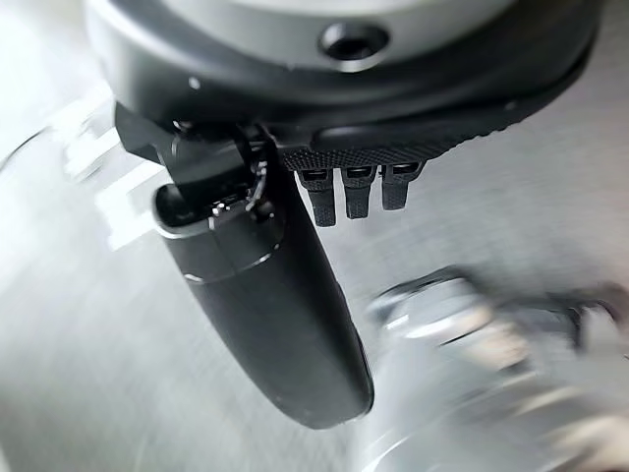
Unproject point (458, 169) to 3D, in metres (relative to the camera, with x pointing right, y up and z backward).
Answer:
(0.261, 0.141, -0.530)

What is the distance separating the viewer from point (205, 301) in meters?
0.072

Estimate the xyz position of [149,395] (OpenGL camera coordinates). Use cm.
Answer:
(-45.6, -41.3, -82.3)

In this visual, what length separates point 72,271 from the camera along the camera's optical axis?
861 mm

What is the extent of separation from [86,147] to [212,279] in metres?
0.974

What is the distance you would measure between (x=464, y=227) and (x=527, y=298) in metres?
0.163

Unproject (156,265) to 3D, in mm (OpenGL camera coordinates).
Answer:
(-401, -44, -755)

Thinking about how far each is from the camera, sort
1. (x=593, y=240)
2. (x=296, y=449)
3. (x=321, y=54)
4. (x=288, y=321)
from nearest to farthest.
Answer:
(x=321, y=54) → (x=288, y=321) → (x=593, y=240) → (x=296, y=449)

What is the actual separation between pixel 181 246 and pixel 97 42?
37mm

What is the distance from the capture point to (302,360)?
0.081 m

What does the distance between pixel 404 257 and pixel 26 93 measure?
1.155m

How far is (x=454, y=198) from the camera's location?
538 millimetres

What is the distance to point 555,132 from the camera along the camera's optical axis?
0.488 metres

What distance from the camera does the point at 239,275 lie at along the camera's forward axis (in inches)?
2.59

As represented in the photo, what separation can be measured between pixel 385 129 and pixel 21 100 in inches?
49.42

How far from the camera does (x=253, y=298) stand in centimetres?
6.9

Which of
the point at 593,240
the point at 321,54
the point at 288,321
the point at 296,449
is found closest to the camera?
the point at 321,54

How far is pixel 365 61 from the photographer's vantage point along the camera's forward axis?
0.148 feet

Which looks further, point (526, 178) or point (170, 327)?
point (170, 327)

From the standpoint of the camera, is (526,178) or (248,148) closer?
(248,148)

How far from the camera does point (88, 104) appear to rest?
0.779 m

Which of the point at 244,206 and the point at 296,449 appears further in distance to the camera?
the point at 296,449

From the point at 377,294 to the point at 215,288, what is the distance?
556 mm
